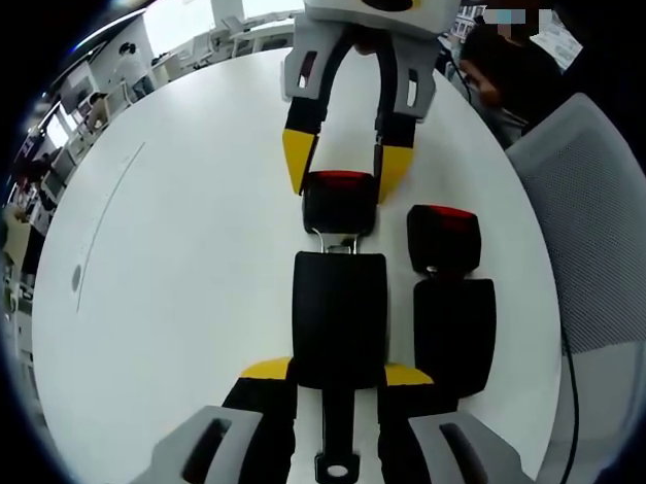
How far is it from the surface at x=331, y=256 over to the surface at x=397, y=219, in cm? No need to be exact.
Close to 8 centimetres.
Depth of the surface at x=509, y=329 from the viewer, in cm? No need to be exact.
12 centimetres.
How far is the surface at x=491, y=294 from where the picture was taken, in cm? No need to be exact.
Roughly 11 centimetres.
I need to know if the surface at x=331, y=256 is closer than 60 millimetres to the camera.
No
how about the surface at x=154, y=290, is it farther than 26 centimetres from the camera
No
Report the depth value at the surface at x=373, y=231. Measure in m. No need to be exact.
It's 0.16 metres away.
